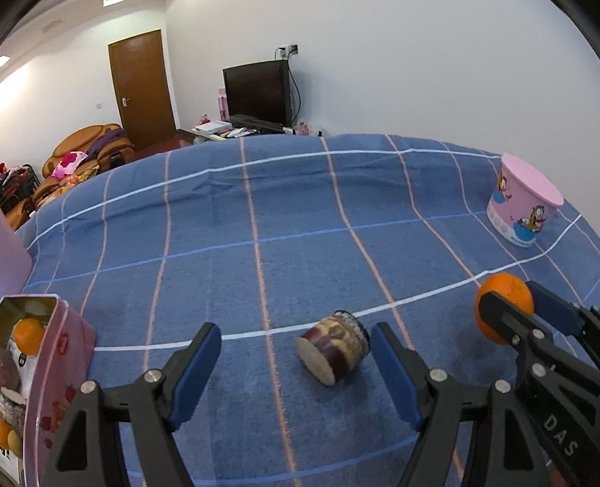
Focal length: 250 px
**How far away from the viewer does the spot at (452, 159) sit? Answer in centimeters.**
Roughly 26.3 cm.

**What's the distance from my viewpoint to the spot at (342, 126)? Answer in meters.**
Roughly 1.228 m.

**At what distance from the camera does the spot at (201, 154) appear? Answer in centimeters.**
Roughly 24.2 cm.

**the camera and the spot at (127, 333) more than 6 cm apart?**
Yes.

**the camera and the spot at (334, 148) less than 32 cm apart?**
Yes.

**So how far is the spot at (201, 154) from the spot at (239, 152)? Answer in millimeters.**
Roughly 44 mm.

